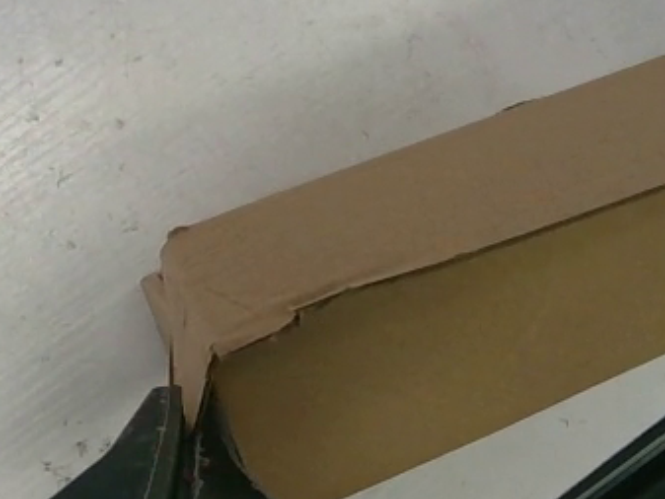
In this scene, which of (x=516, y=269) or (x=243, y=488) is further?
(x=516, y=269)

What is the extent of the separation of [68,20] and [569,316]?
0.528 feet

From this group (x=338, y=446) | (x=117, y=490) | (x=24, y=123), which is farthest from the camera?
(x=24, y=123)

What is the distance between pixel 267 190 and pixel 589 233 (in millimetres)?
103

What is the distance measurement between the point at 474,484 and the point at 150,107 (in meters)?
0.17

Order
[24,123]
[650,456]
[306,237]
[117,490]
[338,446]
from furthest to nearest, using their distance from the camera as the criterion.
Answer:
[650,456] > [24,123] > [338,446] > [306,237] > [117,490]

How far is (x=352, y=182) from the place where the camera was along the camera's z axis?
0.16 meters

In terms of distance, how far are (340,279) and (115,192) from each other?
12.5 centimetres

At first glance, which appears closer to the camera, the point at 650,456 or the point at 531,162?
the point at 531,162

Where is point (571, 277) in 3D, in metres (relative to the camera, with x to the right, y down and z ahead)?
(0.052, 0.007, 0.183)

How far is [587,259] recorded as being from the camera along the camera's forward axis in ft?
0.60

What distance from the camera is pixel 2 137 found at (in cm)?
22.2

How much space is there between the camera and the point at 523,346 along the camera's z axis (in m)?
0.18

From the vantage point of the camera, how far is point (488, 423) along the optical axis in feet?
0.60

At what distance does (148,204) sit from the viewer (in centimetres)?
23.7

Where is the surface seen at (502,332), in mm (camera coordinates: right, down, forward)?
(37, 19, 179)

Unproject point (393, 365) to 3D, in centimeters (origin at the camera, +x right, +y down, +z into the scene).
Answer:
(1.3, 2.5, 17.1)

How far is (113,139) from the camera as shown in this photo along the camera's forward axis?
232 mm

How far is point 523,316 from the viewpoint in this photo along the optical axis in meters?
0.18

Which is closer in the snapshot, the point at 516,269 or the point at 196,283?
the point at 196,283

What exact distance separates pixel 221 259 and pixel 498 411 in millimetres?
80

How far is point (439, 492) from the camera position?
0.27 m

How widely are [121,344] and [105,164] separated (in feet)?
0.18
